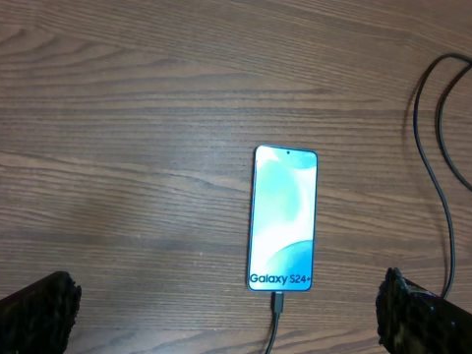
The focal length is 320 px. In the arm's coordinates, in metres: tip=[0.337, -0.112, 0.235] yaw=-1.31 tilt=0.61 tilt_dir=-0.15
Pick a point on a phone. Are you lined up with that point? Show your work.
Phone: at (280, 266)
Where the gripper would land if lowered vertically: (166, 231)
Offset right in the picture ≈ 0.121 m
Offset up in the picture ≈ -0.039 m
Picture right, in the arm's axes = (cos(yaw), sin(yaw)) = (cos(-1.31), sin(-1.31)) = (0.258, -0.966)
Picture up, in the arm's axes = (-sin(yaw), cos(yaw)) = (0.966, 0.258)
Move = offset right × picture right + offset up × picture up = 0.121 × (0.258, -0.966) + (-0.039) × (0.966, 0.258) = (-0.006, -0.127) m
New position = tip + move = (0.337, -0.112) + (-0.006, -0.127) = (0.331, -0.239) m
Length of the move = √((-0.006)² + (-0.127)²) = 0.127 m
Lined up (within 0.02 m)? 0.127 ≥ 0.02, so no
